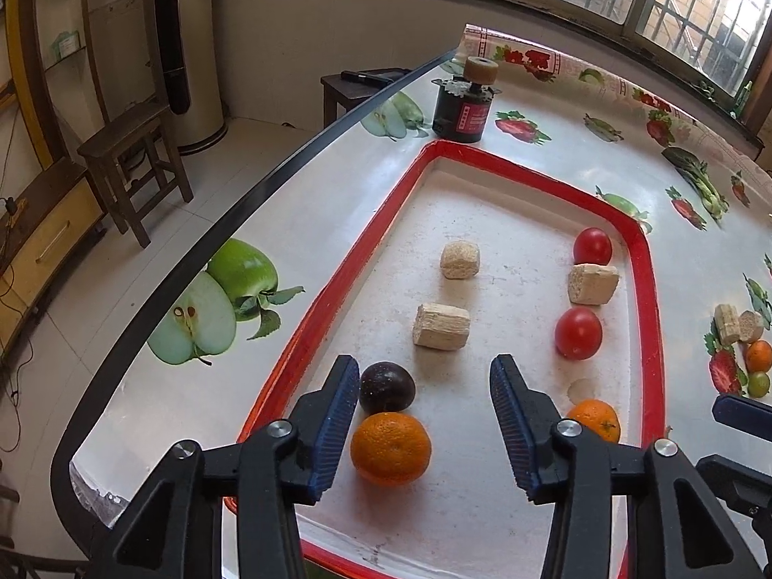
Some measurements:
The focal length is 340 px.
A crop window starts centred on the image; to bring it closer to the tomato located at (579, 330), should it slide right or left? right
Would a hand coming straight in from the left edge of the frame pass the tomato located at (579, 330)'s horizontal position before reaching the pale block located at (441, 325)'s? no
